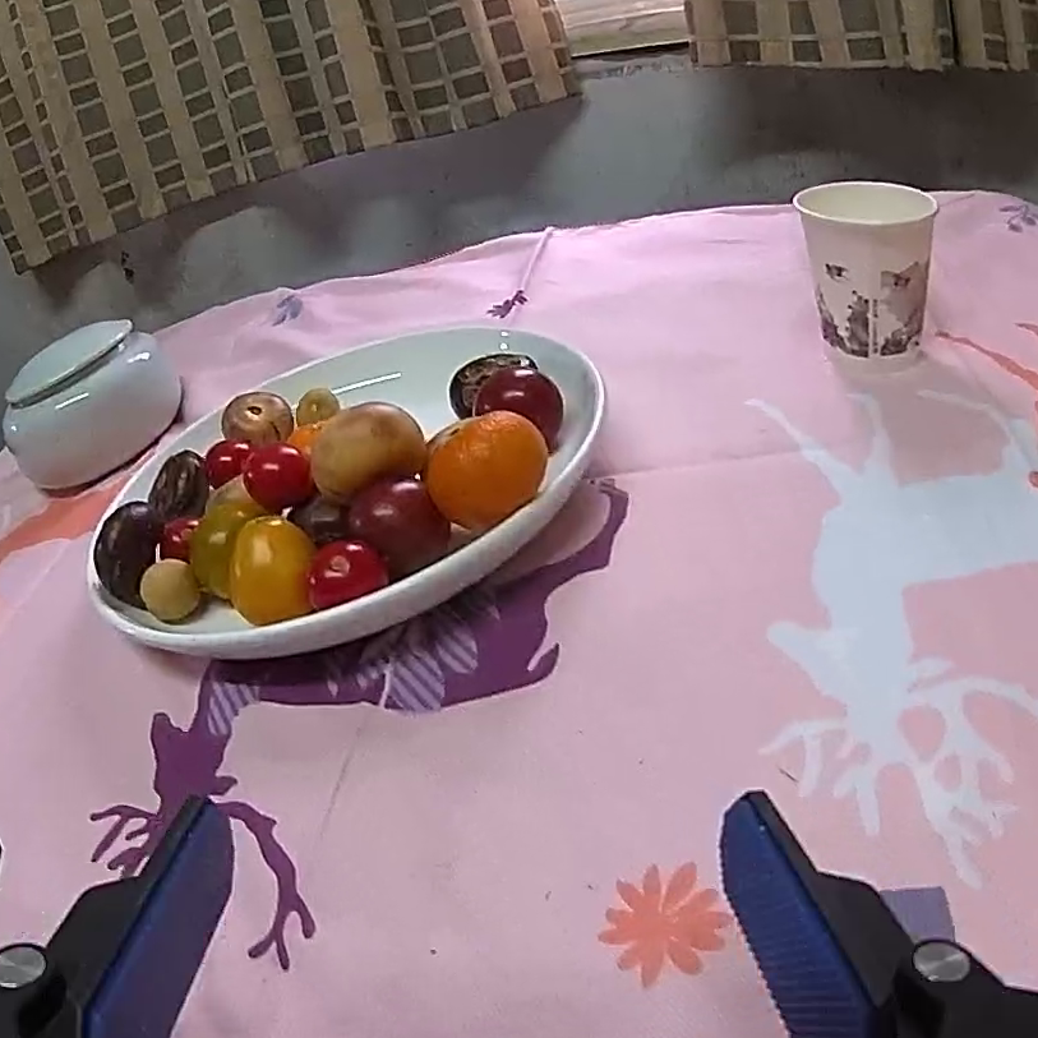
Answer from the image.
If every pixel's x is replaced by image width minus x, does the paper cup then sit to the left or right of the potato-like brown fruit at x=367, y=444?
left
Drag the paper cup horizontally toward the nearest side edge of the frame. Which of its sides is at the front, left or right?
right
